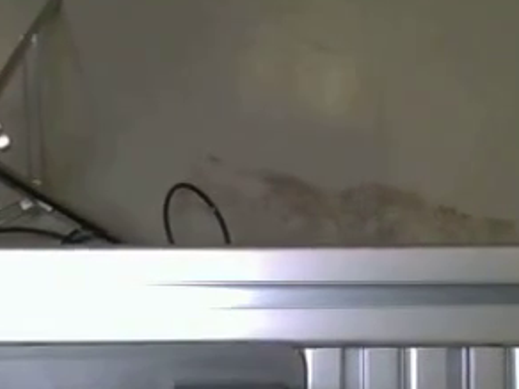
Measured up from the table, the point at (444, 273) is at 0.00 m.
